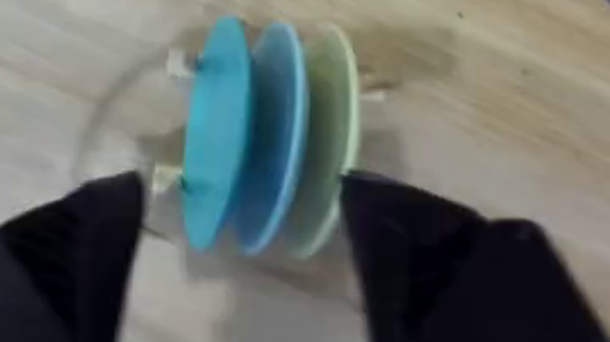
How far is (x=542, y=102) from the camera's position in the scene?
1.310ft

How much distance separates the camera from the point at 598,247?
1.364ft

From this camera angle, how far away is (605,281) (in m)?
0.419

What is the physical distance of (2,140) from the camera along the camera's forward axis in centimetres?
34.0

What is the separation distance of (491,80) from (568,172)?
7.6 centimetres

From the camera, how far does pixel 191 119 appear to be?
1.142 ft

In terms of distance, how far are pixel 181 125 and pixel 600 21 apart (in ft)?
0.869

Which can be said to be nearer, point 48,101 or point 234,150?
point 234,150

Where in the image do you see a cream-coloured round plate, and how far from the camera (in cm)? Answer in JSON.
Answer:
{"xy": [333, 118], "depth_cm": 26.0}

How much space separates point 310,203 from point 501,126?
17.8cm

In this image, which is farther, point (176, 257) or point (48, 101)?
point (176, 257)

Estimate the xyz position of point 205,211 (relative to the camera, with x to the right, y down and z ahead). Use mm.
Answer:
(-49, 20, 301)

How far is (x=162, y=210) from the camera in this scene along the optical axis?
1.185 ft

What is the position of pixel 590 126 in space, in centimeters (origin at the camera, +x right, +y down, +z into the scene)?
(17.5, -2.8, 40.7)

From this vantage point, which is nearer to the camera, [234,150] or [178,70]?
[234,150]

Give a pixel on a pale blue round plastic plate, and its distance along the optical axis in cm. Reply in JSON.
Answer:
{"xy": [280, 138], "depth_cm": 25.8}

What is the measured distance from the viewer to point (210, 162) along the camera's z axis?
305 mm

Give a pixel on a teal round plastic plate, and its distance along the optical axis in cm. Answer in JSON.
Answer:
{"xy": [220, 126], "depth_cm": 29.7}

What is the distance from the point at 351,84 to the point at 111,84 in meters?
0.162

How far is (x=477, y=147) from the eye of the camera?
0.394 m
